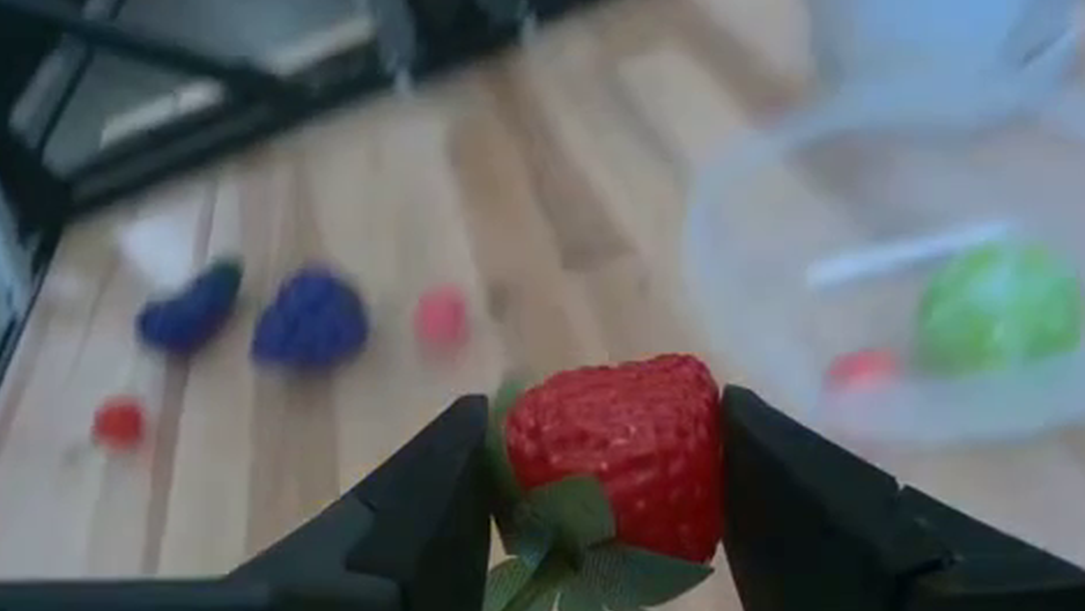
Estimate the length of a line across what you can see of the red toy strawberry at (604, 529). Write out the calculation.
Actual span: about 2.7 cm
Endpoints: (502, 524), (719, 536)
Apparent span = sqrt((719 - 502)^2 + (536 - 524)^2) = 217 px
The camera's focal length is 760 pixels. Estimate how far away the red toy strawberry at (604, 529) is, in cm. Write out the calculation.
Distance = focal length * actual span / apparent span = 760 * 2.7 / 217 = 9.5 cm
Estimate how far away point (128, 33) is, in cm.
55.0
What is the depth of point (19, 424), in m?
0.45
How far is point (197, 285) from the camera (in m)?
0.44
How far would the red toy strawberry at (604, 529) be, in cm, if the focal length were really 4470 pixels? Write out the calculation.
Distance = focal length * actual span / apparent span = 4470 * 2.7 / 217 = 55.6 cm
